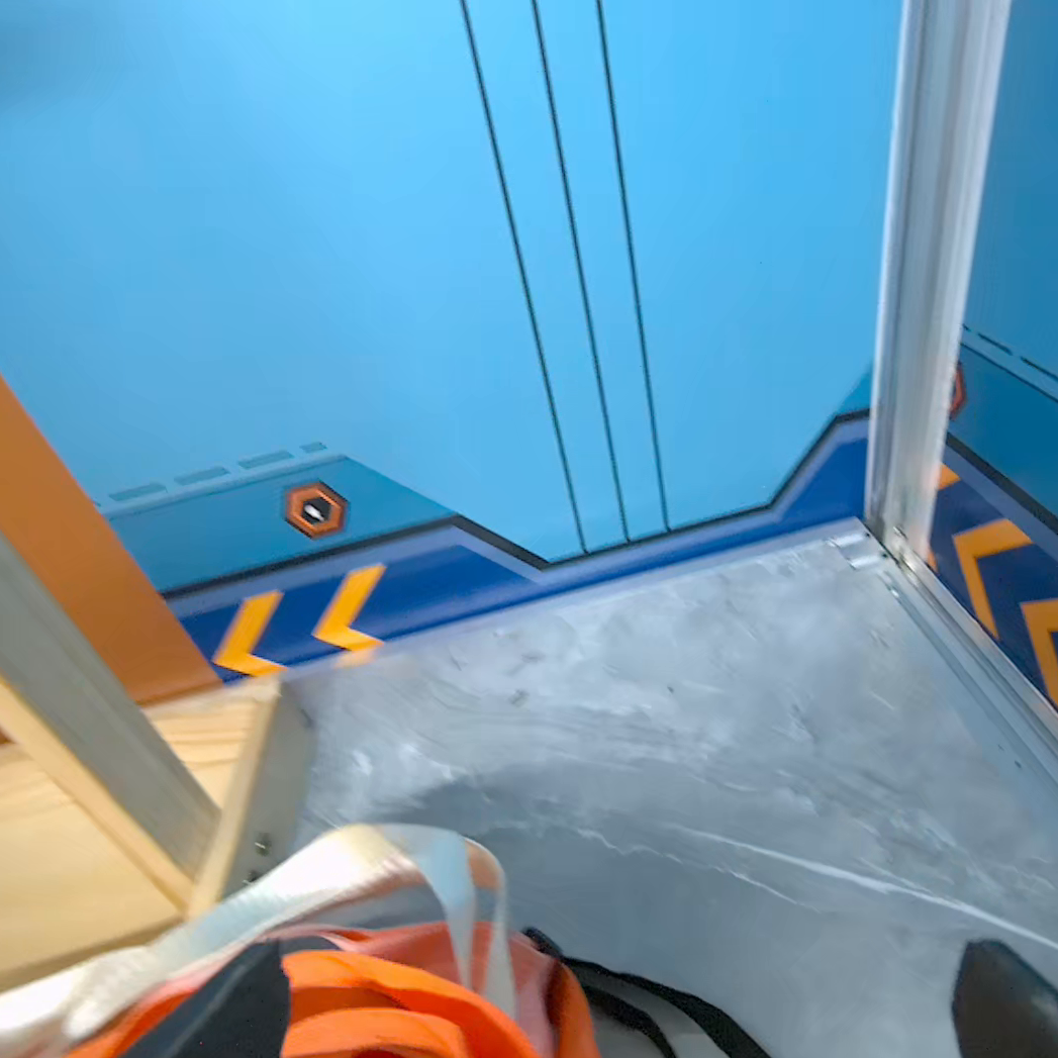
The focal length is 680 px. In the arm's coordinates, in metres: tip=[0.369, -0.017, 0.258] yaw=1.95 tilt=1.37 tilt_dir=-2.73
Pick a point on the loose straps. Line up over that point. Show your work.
Loose straps: at (356, 856)
Where the gripper would land: below the picture
Error right in the picture ≈ -0.152 m
Error up in the picture ≈ 0.133 m
Picture right, in the arm's axes = (cos(yaw), sin(yaw)) = (cos(1.95), sin(1.95)) = (-0.370, 0.929)
Picture up, in the arm's axes = (-sin(yaw), cos(yaw)) = (-0.929, -0.370)
Move = error right × picture right + error up × picture up = -0.152 × (-0.370, 0.929) + 0.133 × (-0.929, -0.370) = (-0.067, -0.190) m
Goal = tip + move = (0.369, -0.017) + (-0.067, -0.190) = (0.302, -0.207) m
Length of the move = √((-0.067)² + (-0.190)²) = 0.201 m
Lined up before moving (within 0.02 m)? 0.201 ≥ 0.02, so no
